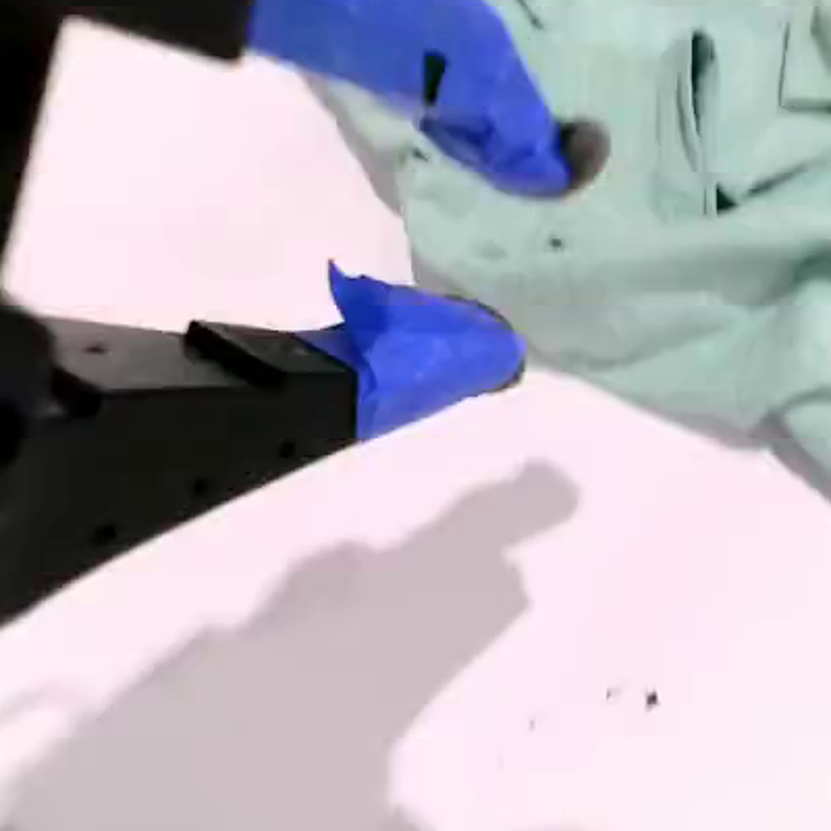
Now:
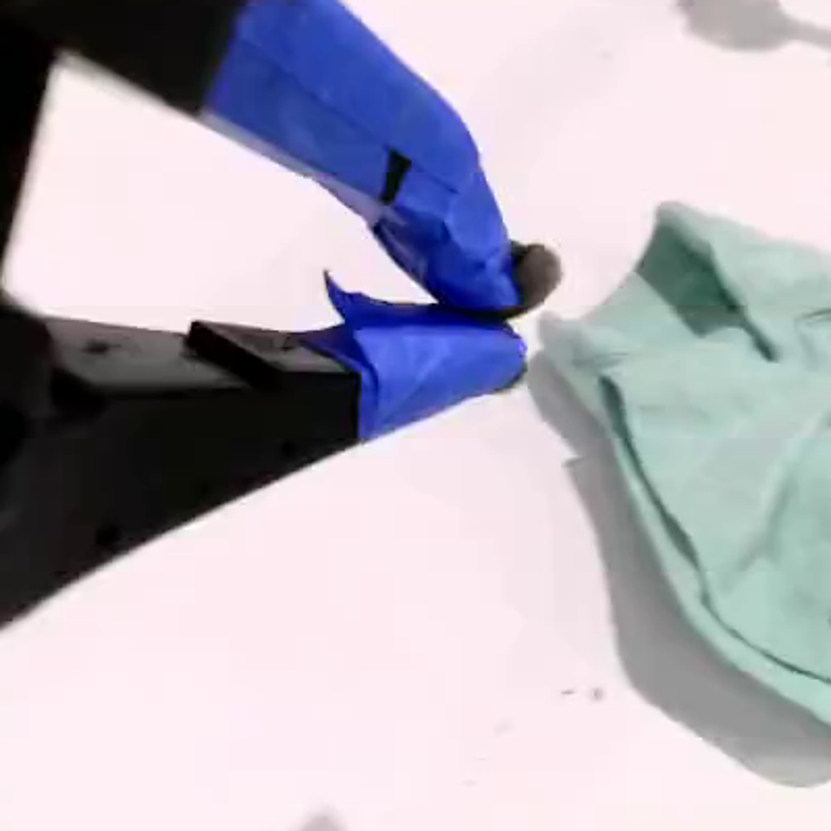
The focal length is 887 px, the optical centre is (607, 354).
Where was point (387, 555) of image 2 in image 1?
[375, 544]
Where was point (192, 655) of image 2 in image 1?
[159, 627]
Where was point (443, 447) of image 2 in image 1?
[459, 419]
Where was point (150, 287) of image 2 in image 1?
[179, 185]
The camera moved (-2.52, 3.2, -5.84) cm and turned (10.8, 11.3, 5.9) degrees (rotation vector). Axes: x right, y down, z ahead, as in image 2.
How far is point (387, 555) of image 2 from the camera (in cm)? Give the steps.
In image 1: (375, 544)
Lens distortion: too large to triangulate
Depth ≈ 23.4 cm
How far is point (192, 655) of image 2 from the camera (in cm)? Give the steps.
In image 1: (159, 627)
Lens distortion: too large to triangulate
Depth ≈ 22.0 cm
